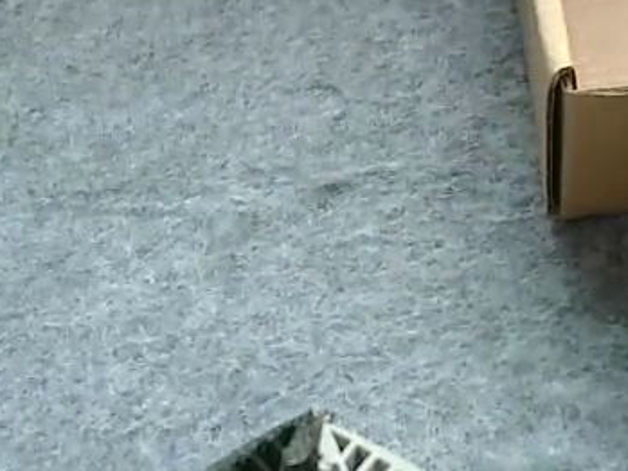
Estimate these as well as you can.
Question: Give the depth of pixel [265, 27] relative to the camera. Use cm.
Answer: 25.3

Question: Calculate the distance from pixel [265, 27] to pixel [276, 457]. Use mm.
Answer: 164

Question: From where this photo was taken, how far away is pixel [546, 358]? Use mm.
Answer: 177

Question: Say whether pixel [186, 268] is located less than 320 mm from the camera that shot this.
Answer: Yes.

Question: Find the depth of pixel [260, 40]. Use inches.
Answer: 9.9

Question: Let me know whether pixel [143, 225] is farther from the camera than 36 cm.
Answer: No.

